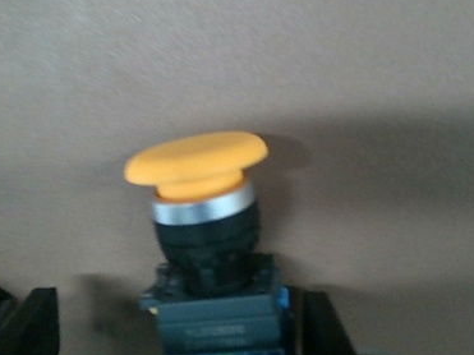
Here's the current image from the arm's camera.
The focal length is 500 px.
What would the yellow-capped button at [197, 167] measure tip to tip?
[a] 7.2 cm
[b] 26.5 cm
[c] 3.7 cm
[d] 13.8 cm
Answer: [c]
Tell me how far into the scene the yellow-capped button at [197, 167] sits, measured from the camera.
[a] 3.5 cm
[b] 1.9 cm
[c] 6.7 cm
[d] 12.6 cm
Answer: [d]
